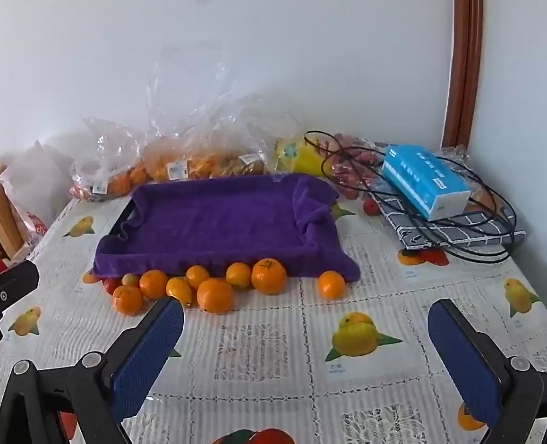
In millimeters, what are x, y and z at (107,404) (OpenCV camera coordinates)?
(-44, 47, 55)

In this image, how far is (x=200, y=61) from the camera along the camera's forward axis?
46.5 centimetres

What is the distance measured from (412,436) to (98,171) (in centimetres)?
66.1

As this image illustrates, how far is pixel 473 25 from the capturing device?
42.1 cm

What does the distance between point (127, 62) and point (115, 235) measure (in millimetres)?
422

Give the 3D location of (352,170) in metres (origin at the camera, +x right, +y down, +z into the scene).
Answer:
(0.146, -0.097, 0.520)

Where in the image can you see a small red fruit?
[110, 284]

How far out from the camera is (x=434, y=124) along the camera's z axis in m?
0.631

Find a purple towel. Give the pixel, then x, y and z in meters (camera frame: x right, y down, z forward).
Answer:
(225, 221), at (-0.080, -0.001, 0.478)

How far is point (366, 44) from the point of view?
1.744 ft

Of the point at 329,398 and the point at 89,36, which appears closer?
the point at 329,398

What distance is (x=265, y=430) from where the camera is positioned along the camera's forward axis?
21.8 centimetres

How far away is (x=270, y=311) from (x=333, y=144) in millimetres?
401

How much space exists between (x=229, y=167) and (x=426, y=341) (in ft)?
1.558

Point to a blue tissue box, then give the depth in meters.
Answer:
(425, 187), 0.406 meters

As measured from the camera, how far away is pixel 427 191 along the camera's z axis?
1.324 feet

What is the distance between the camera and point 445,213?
413 millimetres

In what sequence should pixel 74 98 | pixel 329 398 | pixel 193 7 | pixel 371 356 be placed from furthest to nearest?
1. pixel 74 98
2. pixel 193 7
3. pixel 371 356
4. pixel 329 398

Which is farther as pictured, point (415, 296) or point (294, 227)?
point (294, 227)

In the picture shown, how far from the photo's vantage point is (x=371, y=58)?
0.551 metres
